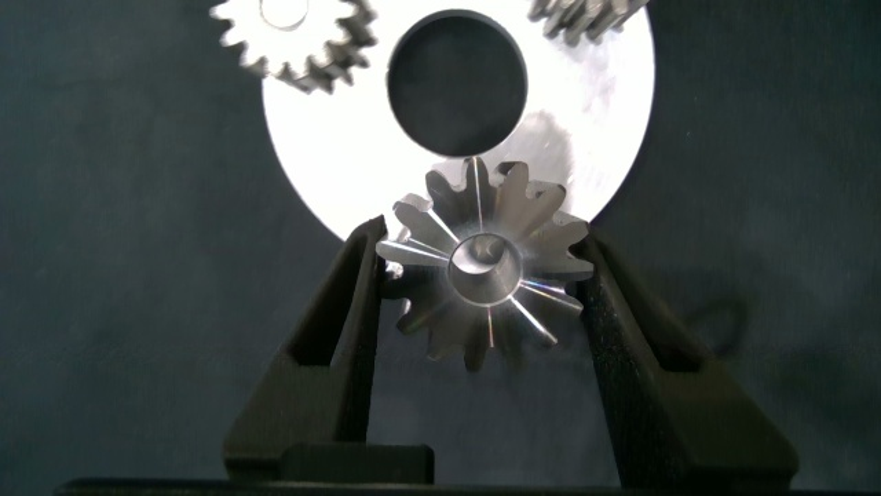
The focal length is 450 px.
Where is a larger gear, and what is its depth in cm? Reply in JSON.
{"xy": [500, 281], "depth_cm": 10.0}
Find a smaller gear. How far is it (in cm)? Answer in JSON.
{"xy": [300, 36], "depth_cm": 13.2}
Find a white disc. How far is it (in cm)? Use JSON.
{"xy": [353, 160], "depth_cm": 16.7}
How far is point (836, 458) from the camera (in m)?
0.19
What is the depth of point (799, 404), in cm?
18.5
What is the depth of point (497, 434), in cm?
18.9
